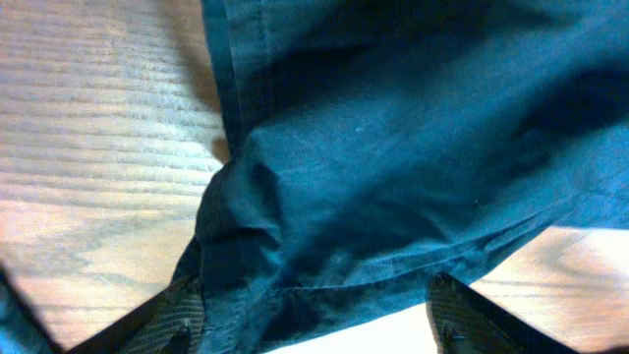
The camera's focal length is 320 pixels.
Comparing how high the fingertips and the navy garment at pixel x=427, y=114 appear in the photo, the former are lower.
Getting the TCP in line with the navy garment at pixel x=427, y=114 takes 3.9 cm right and 4.3 cm up.
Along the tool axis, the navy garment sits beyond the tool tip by 3.7 cm.
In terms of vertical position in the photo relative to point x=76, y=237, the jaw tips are further down.
